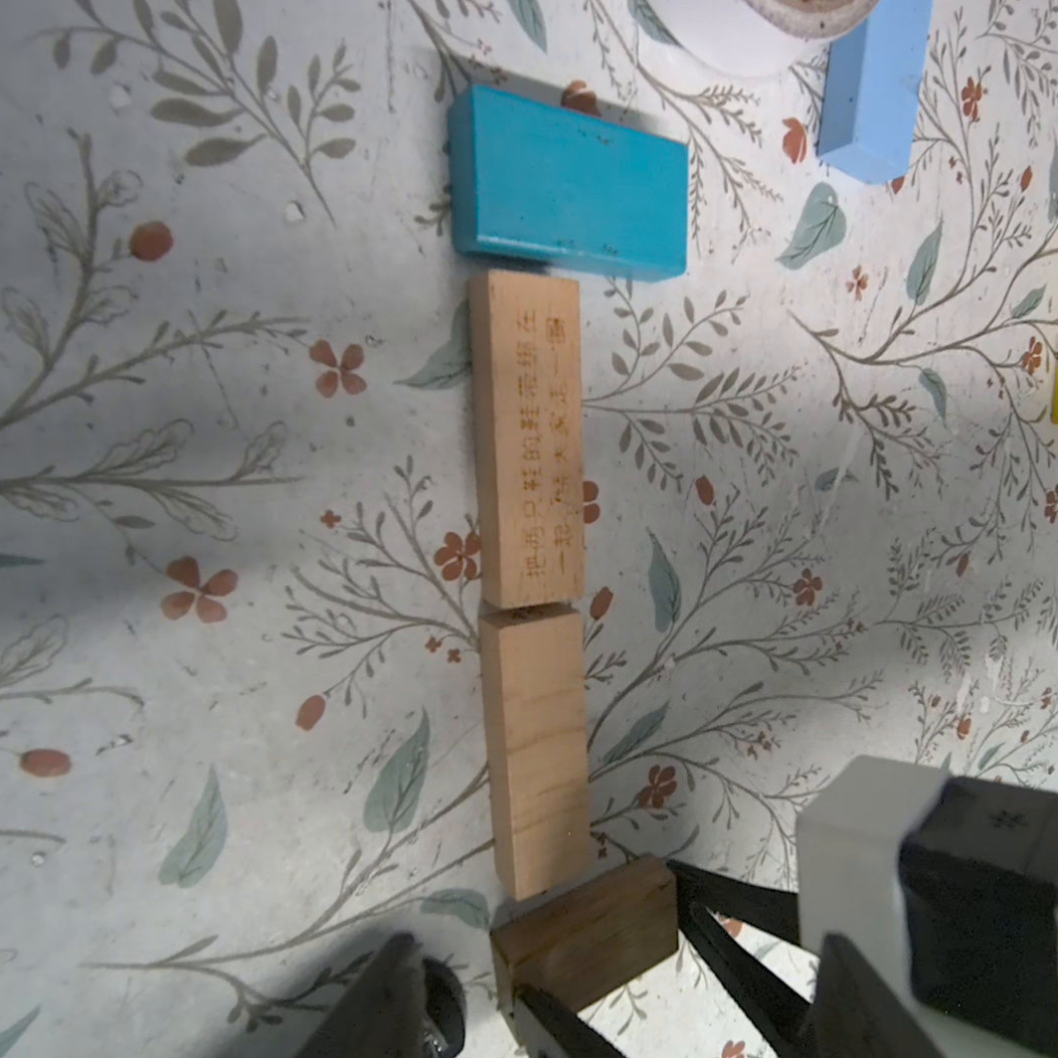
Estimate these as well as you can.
1. How wide is the printed block located at x=527, y=441 from the gripper's point of view (mm)? Reply in plain English.
Somewhere near 27 mm.
2. What is the true 3D distance from the printed block located at x=527, y=441 to the plain block located at x=537, y=754 (mm)? Reply in plain English.
I'd say 77 mm.
3. Is the printed block located at x=527, y=441 or the dark block located at x=582, y=943 the nearer one? Reply in plain English.
The closer one is the printed block.
4. If I'm looking through this camera, how far away is the plain block located at x=537, y=754 (mm)? Reply in plain English.
180 mm, roughly.
